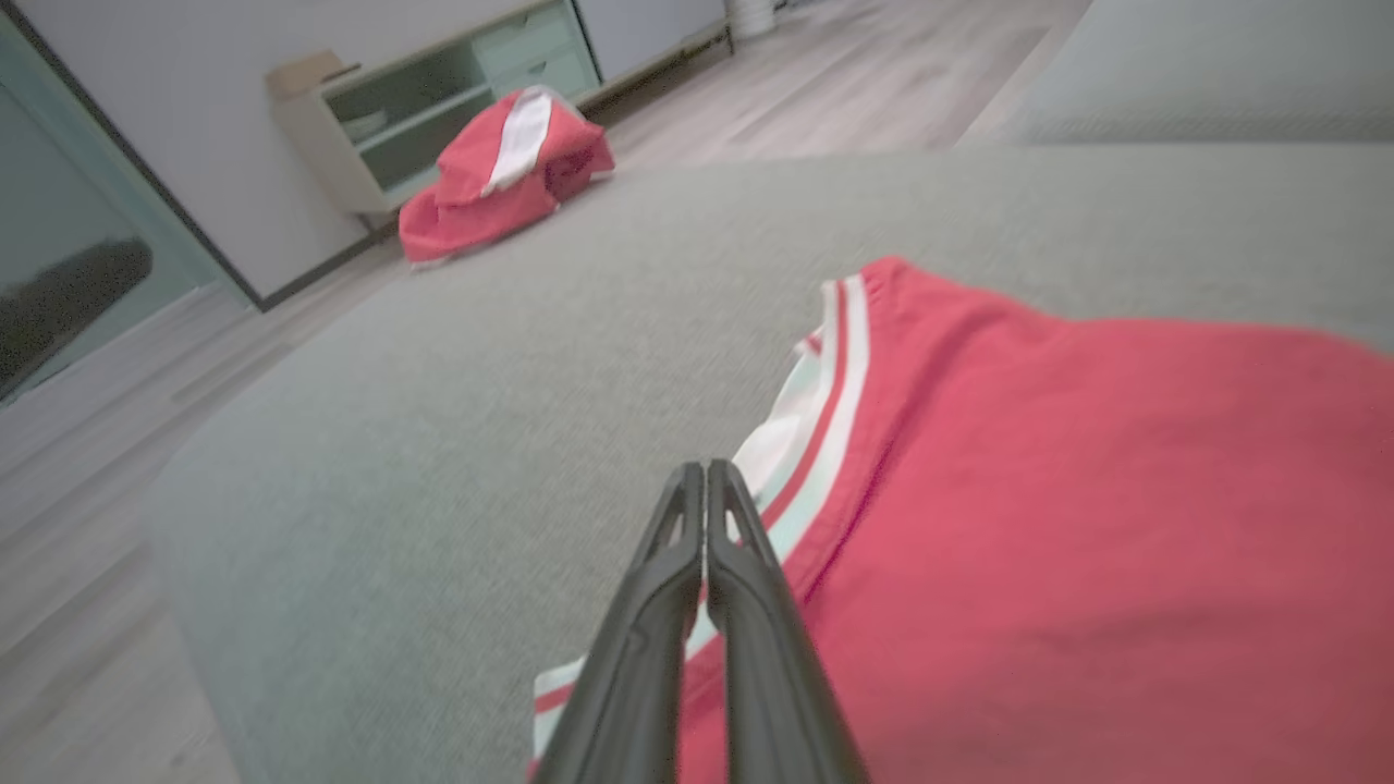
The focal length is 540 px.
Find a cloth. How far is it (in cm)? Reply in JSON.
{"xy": [520, 161], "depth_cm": 42.5}
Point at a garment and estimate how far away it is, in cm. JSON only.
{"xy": [1076, 499], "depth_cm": 10.6}
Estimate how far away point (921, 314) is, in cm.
16.1
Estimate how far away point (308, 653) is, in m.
0.204
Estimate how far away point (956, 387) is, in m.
0.141
